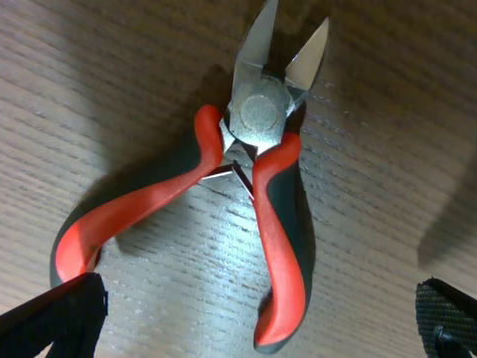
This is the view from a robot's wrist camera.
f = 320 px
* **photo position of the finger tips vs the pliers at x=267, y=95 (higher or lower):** lower
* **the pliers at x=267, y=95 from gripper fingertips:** 5.8 cm
